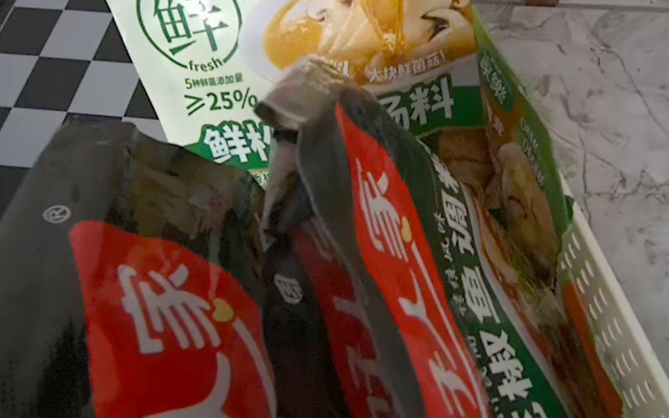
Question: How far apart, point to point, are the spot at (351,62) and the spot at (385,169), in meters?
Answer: 0.154 metres.

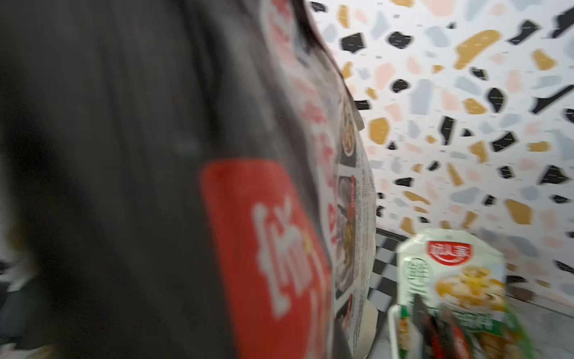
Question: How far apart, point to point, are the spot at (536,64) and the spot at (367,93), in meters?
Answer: 0.298 metres.

